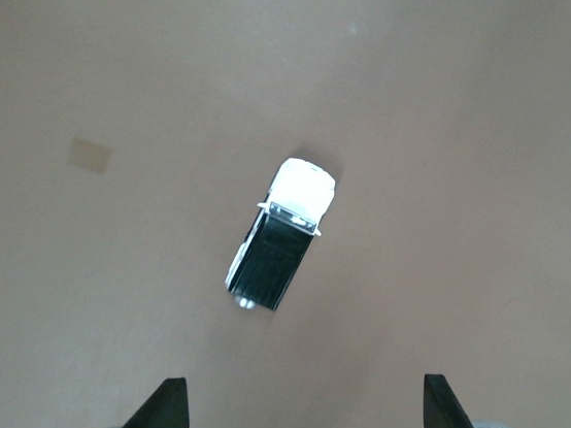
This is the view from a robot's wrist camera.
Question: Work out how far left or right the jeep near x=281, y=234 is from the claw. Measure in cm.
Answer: left: 3.2

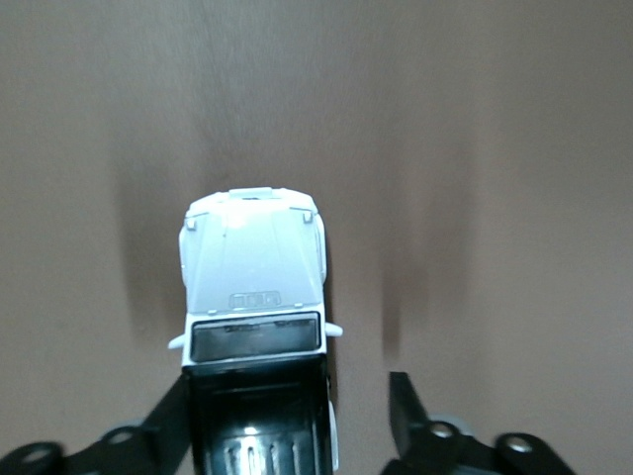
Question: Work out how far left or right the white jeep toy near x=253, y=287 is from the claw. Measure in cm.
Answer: left: 1.3

